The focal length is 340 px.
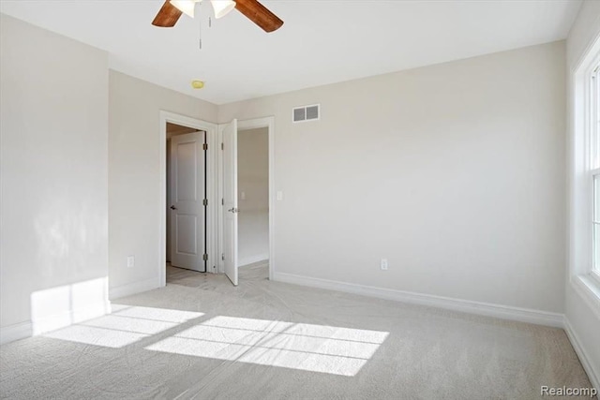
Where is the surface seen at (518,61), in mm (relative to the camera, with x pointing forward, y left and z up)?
(3018, -1964, 1245)

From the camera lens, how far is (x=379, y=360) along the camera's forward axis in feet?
7.54

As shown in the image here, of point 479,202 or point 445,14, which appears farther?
point 479,202

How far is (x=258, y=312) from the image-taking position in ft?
10.7

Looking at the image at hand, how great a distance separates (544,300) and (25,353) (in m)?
4.10

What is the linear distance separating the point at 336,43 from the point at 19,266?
3164mm

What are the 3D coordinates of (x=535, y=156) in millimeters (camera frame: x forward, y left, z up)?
(2949, -2068, 378)

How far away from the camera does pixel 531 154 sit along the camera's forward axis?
297 cm

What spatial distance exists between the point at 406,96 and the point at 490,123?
2.83 ft

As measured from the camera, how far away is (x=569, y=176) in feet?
8.83

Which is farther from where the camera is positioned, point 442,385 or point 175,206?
point 175,206

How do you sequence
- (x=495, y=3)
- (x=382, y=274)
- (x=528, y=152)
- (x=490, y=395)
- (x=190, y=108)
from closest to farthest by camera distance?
(x=490, y=395), (x=495, y=3), (x=528, y=152), (x=382, y=274), (x=190, y=108)

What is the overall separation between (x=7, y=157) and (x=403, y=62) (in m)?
3.52

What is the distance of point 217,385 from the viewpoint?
6.54 feet

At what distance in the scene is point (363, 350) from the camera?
244cm

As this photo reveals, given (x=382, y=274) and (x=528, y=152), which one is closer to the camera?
(x=528, y=152)

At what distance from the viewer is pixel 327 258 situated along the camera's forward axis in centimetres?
407

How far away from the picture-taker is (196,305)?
11.2 ft

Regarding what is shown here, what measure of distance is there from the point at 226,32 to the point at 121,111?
168 cm

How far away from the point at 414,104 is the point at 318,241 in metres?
1.90

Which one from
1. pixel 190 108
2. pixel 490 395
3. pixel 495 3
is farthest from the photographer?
pixel 190 108

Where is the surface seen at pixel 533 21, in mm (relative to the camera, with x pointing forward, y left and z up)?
(2570, -1788, 1368)

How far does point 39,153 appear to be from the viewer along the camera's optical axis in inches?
107
